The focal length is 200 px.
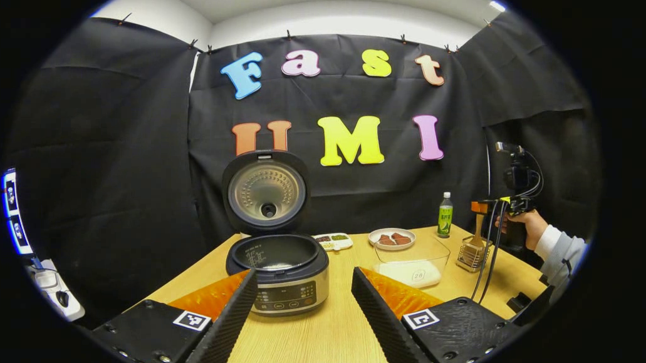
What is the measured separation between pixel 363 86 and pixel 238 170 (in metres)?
0.923

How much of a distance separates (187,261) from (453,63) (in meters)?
2.253

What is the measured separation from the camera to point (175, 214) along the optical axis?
79.9 cm

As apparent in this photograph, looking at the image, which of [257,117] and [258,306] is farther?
[257,117]

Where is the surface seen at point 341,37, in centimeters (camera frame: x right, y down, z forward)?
(13.9, -105.4, 95.7)

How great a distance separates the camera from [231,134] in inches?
37.90

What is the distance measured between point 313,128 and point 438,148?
28.15 inches

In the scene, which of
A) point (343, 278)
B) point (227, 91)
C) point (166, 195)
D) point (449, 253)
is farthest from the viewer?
point (227, 91)

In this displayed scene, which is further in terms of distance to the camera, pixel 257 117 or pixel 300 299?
pixel 257 117

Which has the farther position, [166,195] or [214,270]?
[166,195]

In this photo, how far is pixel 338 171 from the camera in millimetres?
1033

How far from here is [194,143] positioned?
918mm

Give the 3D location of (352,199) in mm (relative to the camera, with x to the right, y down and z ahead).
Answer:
(156, 106, 1038)

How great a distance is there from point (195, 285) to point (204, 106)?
1.038 meters

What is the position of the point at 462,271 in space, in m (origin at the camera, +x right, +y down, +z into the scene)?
(0.422, 0.299, 0.422)

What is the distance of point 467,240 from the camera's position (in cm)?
49.4

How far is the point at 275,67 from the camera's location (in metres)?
0.959

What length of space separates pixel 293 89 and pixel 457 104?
102.6cm

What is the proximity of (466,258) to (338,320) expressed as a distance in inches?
16.55

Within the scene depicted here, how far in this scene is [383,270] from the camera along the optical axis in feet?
1.530

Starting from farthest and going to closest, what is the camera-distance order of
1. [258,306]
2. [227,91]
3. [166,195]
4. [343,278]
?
[227,91] → [166,195] → [343,278] → [258,306]

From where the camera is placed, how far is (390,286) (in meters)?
0.104

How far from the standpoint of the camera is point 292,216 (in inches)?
20.22
